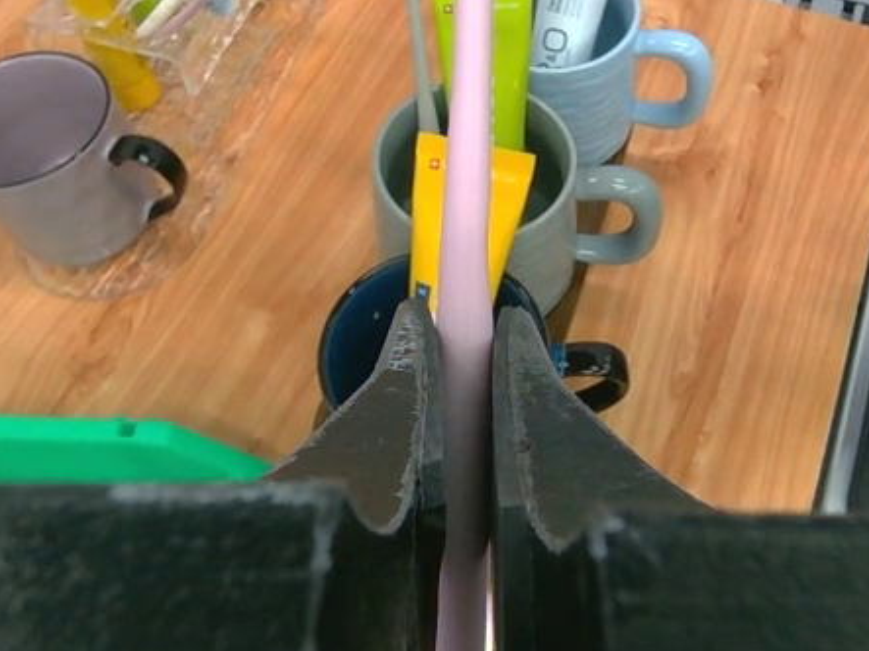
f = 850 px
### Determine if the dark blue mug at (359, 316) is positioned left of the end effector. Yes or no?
yes

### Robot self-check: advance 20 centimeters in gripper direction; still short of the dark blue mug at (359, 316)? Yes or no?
no

